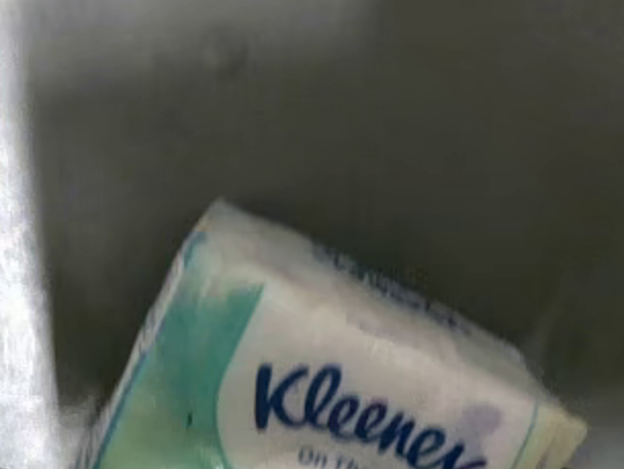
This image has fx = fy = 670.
Query: How far into the scene is the spot at [426, 205], counting from the camera in mm?
Result: That's 95 mm.
Query: Would the spot at [262, 72] be more than 200 mm from the camera in this shot? Answer yes or no.
Result: No
Query: What depth would a depth sensor at the camera report for the spot at [123, 158] in mm?
Result: 91 mm.
Query: I want to know how far the spot at [510, 402] is from the camera. Give it in mm.
Result: 72 mm from the camera.
Query: At what distance from the camera does the spot at [207, 89] appear in mm?
Result: Estimated at 90 mm.
Query: what's the real distance the spot at [123, 158] to the spot at [156, 44]
Give it in mm.
Result: It's about 16 mm.
